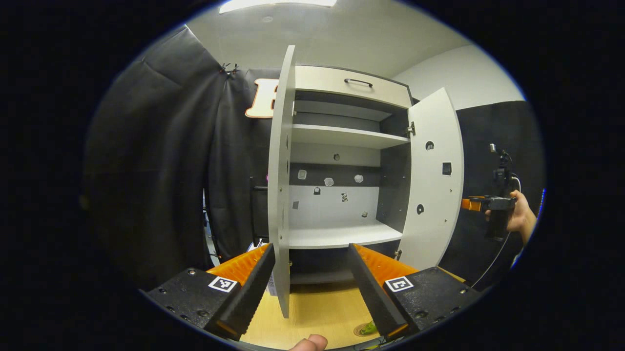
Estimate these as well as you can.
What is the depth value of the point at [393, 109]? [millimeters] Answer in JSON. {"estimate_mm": 543}
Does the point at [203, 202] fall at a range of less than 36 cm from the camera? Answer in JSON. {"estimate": false}
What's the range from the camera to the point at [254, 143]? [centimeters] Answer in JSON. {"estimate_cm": 77.9}
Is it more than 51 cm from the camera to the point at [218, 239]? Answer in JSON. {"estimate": true}
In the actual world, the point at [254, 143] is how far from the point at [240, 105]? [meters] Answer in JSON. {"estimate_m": 0.281}
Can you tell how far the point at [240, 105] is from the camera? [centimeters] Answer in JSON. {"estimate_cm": 73.4}
